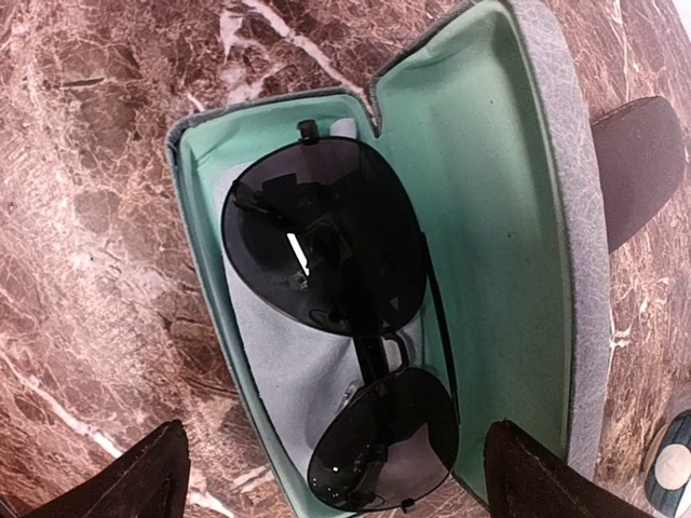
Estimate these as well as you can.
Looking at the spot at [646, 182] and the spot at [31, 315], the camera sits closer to the spot at [31, 315].
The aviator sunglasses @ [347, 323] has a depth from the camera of 11 centimeters.
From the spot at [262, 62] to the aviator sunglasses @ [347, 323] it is 10 centimeters.
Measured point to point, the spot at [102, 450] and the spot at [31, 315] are 6 centimeters apart.
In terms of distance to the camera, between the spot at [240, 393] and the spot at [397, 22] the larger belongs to the spot at [397, 22].
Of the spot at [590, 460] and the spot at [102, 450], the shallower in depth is the spot at [590, 460].
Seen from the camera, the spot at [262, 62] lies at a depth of 12 centimeters.
